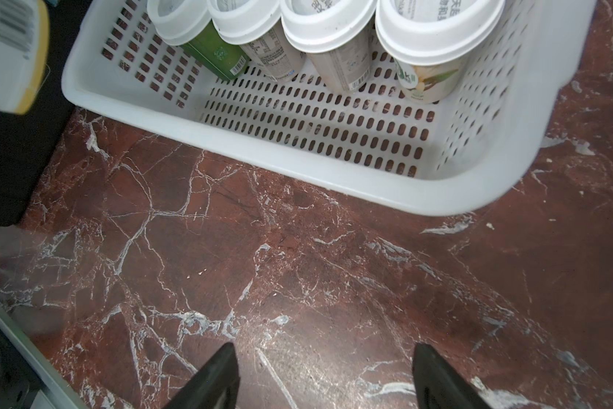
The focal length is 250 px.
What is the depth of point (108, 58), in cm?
23.3
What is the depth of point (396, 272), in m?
0.196
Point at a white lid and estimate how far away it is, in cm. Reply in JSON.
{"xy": [423, 43], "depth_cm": 14.2}
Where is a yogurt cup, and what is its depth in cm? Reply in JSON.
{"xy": [247, 20], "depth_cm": 19.1}
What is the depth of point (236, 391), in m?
0.097
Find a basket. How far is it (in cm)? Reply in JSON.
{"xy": [425, 159], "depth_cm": 20.1}
